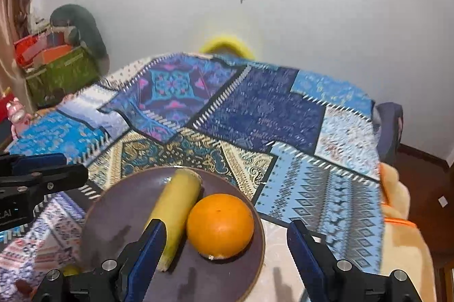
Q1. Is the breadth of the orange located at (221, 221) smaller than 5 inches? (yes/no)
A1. yes

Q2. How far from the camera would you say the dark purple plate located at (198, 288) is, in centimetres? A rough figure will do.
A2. Around 17 centimetres.

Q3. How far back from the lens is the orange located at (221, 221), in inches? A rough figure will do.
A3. I'd say 7 inches.

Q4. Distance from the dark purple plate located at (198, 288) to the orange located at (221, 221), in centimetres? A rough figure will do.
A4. Estimated: 7 centimetres.

